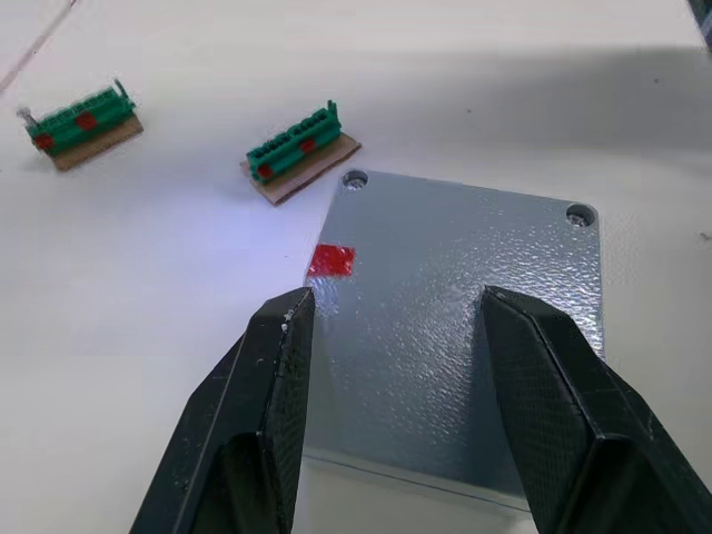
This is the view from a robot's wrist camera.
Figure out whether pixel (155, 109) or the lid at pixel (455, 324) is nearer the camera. The lid at pixel (455, 324).
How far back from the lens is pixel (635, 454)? 55mm.
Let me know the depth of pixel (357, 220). 118mm.
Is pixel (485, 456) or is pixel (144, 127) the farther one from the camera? Pixel (144, 127).
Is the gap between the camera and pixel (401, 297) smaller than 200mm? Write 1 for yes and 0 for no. 1
